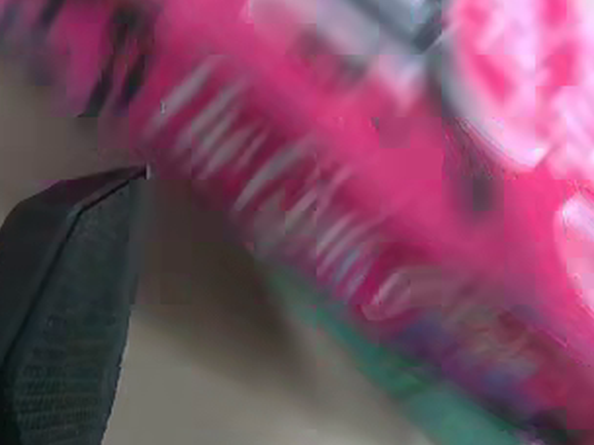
Estimate the real-world distance between the spot at pixel 354,283 and the spot at pixel 45,303. -> 7.3 centimeters.
If I'm looking through this camera, how far away is the spot at pixel 176,55? -> 11.2 centimeters.
Any idea how far the spot at pixel 176,55 is from the spot at pixel 423,321? -> 6.3 centimeters.
